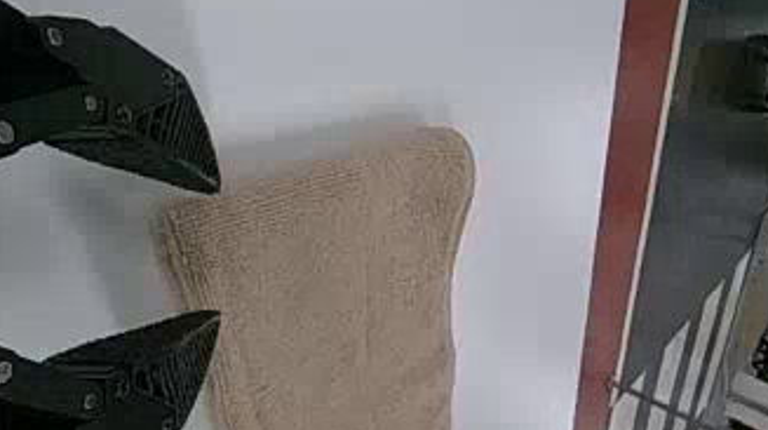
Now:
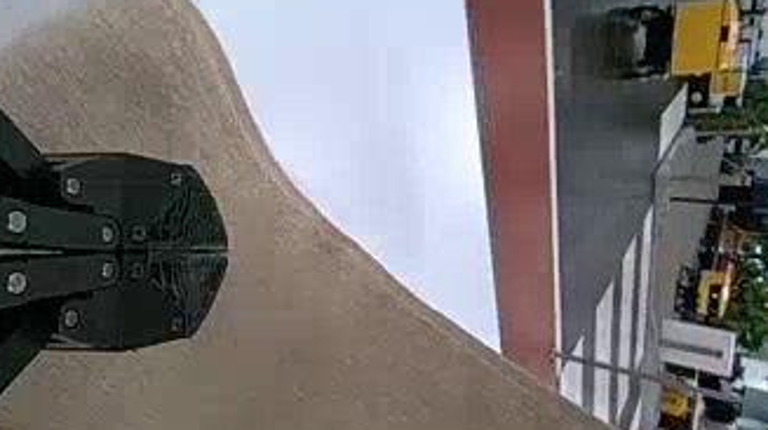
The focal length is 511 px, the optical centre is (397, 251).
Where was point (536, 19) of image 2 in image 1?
[665, 37]
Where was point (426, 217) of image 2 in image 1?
[543, 225]
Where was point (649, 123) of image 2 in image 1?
[765, 162]
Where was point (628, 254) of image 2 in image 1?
[712, 296]
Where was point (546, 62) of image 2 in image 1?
[666, 82]
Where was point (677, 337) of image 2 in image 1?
[750, 394]
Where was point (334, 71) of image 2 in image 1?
[497, 82]
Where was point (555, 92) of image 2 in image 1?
[669, 115]
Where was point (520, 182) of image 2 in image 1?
[613, 201]
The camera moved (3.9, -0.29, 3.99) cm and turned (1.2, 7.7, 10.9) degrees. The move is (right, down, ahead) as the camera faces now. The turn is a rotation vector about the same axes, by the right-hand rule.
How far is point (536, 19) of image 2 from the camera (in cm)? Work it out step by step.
Same point in image 1: (665, 37)
Lens distortion: small
Corrected for the turn = (665, 37) rotated by (-1.2, -7.7, -10.9) degrees = (541, 23)
Parallax in x = 541 - 536 = 5 px, too small to triangulate
Depth by eye ≈ 270.1 cm
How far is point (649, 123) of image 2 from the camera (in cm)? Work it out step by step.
Same point in image 1: (765, 162)
Lens distortion: small
Corrected for the turn = (765, 162) rotated by (-1.2, -7.7, -10.9) degrees = (649, 123)
Parallax in x = 649 - 649 = 0 px, too small to triangulate
Depth by eye ≈ 535.7 cm
